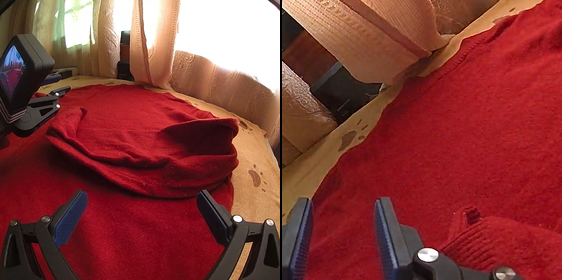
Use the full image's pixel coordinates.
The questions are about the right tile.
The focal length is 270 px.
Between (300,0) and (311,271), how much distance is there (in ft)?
0.996

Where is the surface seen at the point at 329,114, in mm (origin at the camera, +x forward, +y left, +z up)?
(438, 158, 45)

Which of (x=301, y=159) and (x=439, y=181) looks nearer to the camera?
(x=439, y=181)

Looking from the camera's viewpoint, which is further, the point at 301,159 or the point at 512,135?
the point at 301,159

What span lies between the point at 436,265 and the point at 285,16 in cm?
40.8

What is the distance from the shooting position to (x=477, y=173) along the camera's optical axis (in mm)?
195

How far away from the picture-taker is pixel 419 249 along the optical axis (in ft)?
0.287

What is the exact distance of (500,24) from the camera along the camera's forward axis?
12.36 inches

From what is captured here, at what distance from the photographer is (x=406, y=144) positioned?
27.3 cm

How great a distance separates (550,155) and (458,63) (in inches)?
7.55

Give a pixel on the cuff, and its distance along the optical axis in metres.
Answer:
(481, 244), 0.120 metres

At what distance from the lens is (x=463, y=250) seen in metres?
0.122

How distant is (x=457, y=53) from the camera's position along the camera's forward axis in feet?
1.126

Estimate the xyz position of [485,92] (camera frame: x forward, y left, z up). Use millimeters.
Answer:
(257, -65, 46)

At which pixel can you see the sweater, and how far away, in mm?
(498,123), 217 mm

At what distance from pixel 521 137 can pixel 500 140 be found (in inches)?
0.73

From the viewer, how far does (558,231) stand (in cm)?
12.8

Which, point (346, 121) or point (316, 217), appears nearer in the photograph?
point (316, 217)

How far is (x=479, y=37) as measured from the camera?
1.111 feet
